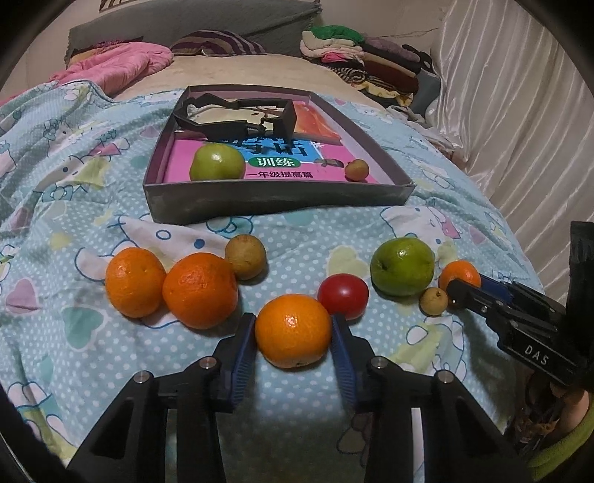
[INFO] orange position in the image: <293, 330>
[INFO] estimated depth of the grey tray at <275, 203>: 15.4 cm
